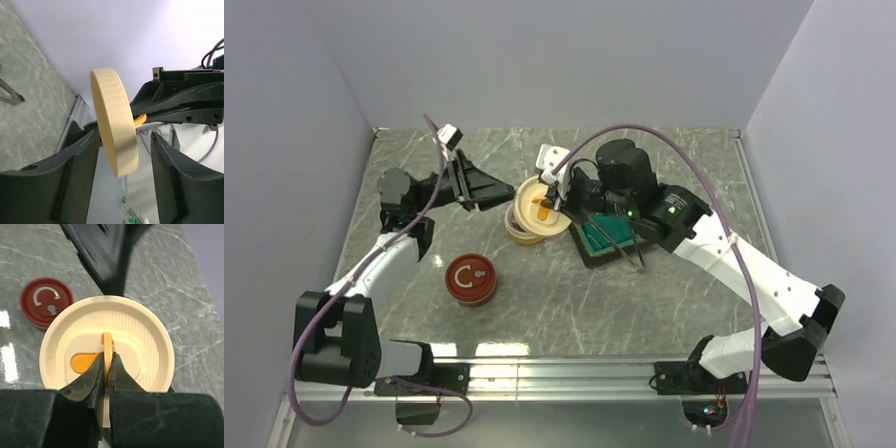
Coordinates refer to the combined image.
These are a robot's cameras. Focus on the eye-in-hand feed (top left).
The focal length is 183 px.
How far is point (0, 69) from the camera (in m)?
0.47
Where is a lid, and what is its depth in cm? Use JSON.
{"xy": [116, 121], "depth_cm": 14.4}
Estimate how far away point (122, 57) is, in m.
0.79
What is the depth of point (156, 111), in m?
0.21
